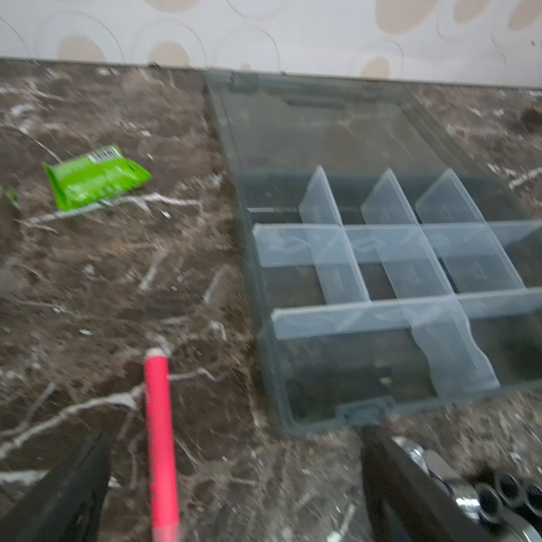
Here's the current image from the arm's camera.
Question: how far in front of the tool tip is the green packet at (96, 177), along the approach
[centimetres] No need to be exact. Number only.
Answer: 23

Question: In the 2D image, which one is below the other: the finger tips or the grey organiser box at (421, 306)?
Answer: The finger tips

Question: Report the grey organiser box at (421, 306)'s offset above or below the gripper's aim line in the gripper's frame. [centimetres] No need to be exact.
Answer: down: 5

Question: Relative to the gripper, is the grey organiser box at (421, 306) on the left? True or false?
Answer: False

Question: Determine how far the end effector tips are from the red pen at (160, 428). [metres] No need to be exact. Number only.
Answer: 0.13

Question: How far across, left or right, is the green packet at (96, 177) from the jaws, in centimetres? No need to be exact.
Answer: left: 12

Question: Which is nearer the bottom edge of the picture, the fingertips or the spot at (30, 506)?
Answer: The spot at (30, 506)

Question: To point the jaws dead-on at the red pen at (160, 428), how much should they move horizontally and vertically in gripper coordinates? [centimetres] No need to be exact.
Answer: left: 5 / down: 9

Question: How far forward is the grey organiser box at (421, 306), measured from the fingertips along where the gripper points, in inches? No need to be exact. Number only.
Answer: 6

